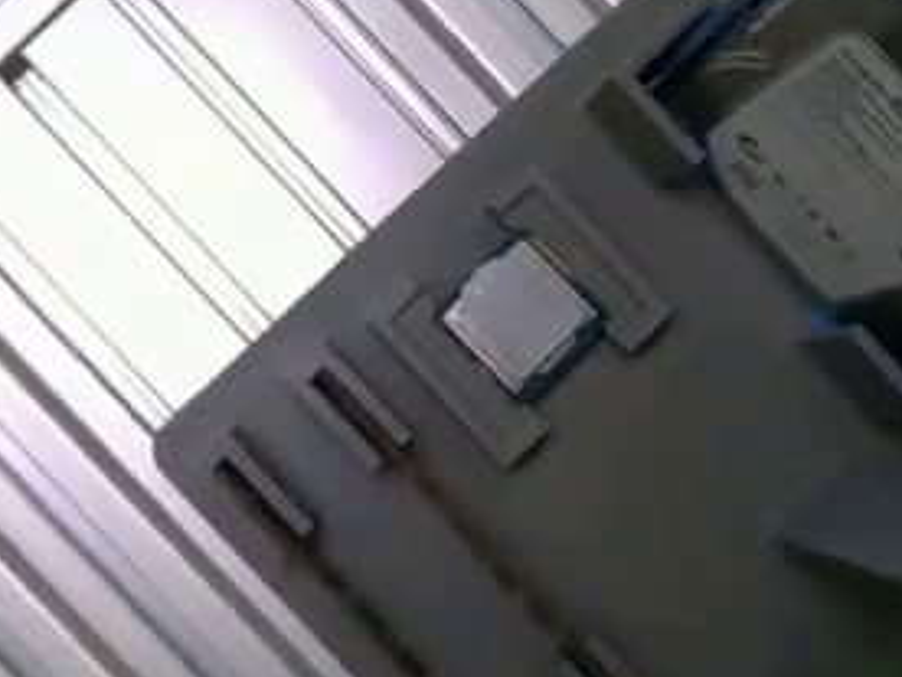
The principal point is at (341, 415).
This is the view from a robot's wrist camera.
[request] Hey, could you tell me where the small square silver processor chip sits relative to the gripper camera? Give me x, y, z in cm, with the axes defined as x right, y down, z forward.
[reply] [4.9, -2.8, 35.9]
